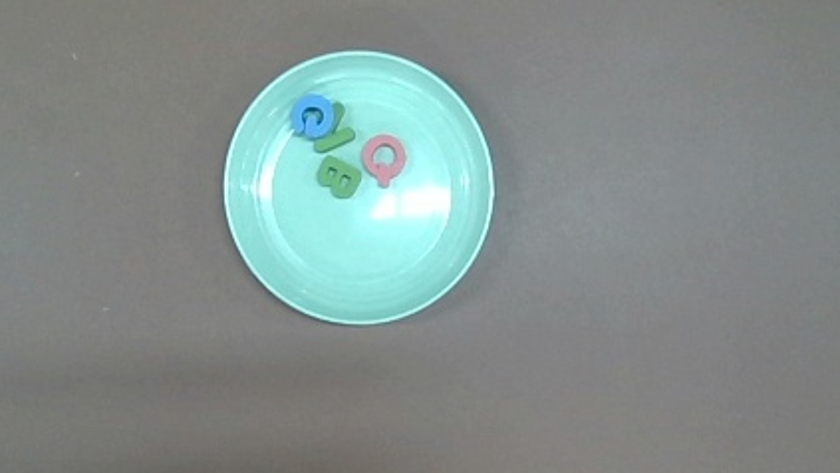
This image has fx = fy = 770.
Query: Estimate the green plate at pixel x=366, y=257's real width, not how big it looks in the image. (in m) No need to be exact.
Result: 0.20
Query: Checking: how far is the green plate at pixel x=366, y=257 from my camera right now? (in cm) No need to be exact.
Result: 59
